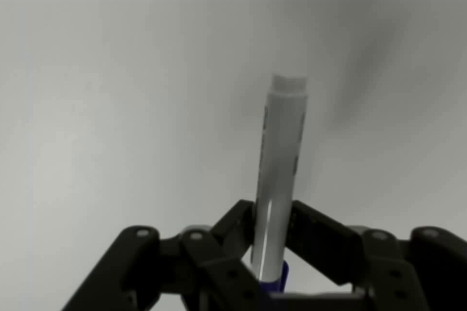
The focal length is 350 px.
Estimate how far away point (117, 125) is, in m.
0.251
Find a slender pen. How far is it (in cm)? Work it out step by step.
Position in the image: (279, 169)
Endpoints: (258, 176), (294, 181)
Span in the image = sqrt((294 - 258)^2 + (181 - 176)^2) = 36 px
True span ≈ 1.5 cm
Depth = focal length * true span / span in the image = 350 * 1.5 / 36 = 14.6 cm
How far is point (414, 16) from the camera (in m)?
0.204
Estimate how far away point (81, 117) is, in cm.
24.9
